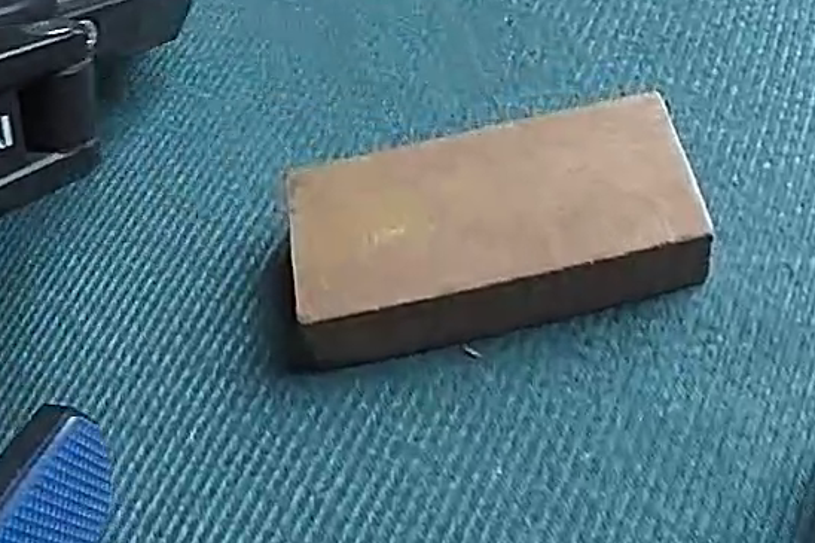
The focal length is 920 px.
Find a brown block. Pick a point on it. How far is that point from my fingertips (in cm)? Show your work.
Where the fingertips would meet: pixel (496, 401), depth ≈ 12.9 cm
Brown block: pixel (495, 223), depth ≈ 12.7 cm
Ahead = object depth - fingertip depth = 12.7 - 12.9 = -0.2 cm
Right of the fingertips ≈ 0.0 cm
Down from the fingertips ≈ -2.6 cm
Total distance = √(ahead² + right² + down²) = √((-0.2)² + 0.0² + (-2.6)²) = 2.6 cm
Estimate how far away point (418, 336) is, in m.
0.129
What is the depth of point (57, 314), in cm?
14.6
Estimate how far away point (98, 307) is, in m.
0.146
